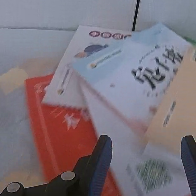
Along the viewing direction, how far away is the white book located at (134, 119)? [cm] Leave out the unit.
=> 17.6
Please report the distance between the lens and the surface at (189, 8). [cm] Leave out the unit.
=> 23.9
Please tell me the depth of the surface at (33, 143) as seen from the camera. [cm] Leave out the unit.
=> 18.5
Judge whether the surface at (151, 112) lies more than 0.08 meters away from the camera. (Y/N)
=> Y.
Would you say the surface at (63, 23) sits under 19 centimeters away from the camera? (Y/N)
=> N.
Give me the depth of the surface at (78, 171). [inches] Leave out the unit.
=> 3.5
